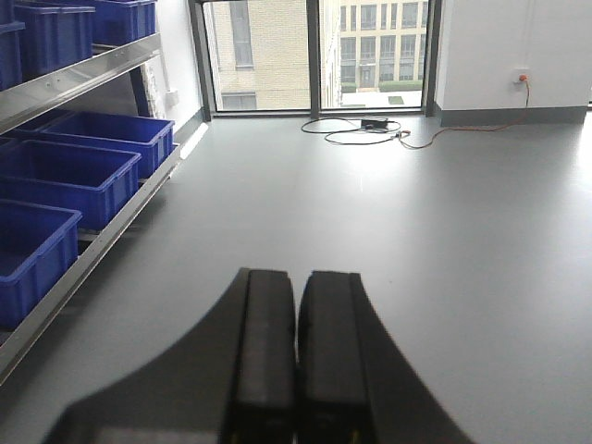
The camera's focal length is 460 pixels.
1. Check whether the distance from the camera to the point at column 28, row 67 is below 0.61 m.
no
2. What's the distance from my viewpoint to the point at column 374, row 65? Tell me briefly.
I'd say 3.13 m.
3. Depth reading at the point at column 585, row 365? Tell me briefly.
1.22 m or so.
